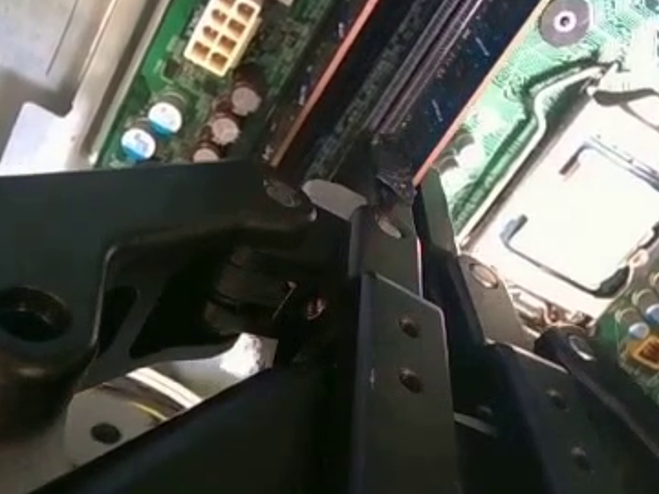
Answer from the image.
Estimate the camera's range to the surface at (546, 282).
a. 34 cm b. 20 cm
b. 20 cm
Estimate the camera's range to the surface at (475, 372).
a. 48 cm b. 10 cm c. 22 cm d. 5 cm
b. 10 cm
Estimate the camera's range to the surface at (260, 0).
a. 10 cm b. 15 cm
b. 15 cm
Estimate the camera's range to the surface at (451, 262).
a. 13 cm b. 24 cm
a. 13 cm
Estimate the camera's range to the surface at (39, 22).
a. 18 cm b. 183 cm c. 40 cm d. 85 cm
a. 18 cm
Estimate the camera's range to the surface at (511, 235).
a. 39 cm b. 19 cm c. 9 cm d. 5 cm
b. 19 cm
What's the range from the camera to the surface at (4, 485)?
a. 7 cm b. 12 cm
a. 7 cm
